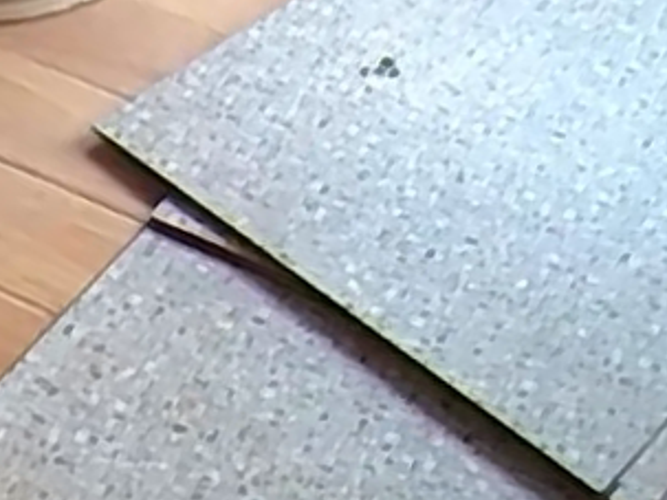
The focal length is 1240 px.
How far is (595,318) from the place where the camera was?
794 millimetres

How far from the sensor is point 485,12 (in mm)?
1026

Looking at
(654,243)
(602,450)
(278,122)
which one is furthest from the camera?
(278,122)

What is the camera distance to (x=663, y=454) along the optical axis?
72.2 centimetres

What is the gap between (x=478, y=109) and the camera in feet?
3.103

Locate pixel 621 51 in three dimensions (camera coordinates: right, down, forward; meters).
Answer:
(0.232, -0.160, 0.994)

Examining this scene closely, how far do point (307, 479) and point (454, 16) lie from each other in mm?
447

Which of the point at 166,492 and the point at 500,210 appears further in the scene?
the point at 500,210

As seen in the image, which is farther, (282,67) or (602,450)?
(282,67)

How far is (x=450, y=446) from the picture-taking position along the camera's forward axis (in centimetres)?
75.0

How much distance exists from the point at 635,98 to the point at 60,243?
1.457 ft

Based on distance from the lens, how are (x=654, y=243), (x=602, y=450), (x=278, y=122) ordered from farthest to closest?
(x=278, y=122)
(x=654, y=243)
(x=602, y=450)

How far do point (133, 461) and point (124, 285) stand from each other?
0.141 metres

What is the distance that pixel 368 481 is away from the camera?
73.5 centimetres

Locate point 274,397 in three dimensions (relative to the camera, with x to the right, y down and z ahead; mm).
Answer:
(-37, 92, 779)

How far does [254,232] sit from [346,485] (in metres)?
0.204

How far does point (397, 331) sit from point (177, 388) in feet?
0.470

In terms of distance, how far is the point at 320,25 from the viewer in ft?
3.387

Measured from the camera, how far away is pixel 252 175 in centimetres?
88.7

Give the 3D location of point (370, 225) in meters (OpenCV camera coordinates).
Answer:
(0.026, -0.016, 0.850)

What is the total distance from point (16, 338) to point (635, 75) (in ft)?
1.656

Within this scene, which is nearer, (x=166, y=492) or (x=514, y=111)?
(x=166, y=492)

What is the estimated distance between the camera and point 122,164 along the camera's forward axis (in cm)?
91.1
